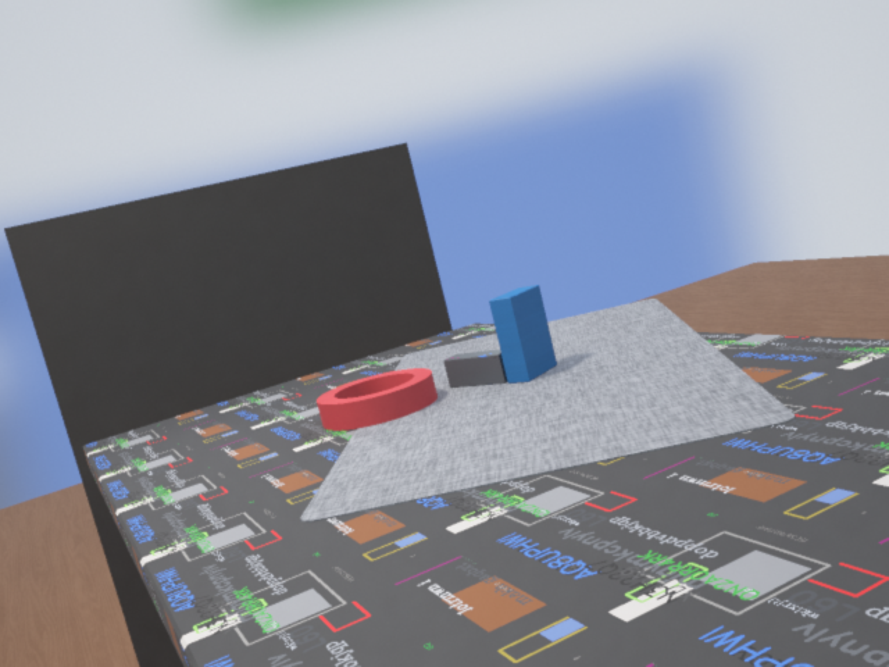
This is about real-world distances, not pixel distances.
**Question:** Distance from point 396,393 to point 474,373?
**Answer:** 3 inches

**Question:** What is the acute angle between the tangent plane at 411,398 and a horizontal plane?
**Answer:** 90 deg

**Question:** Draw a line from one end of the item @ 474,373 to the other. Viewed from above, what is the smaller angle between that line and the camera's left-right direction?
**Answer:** 37 deg

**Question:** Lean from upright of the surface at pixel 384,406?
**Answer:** 0 deg

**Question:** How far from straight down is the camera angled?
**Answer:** 82 deg

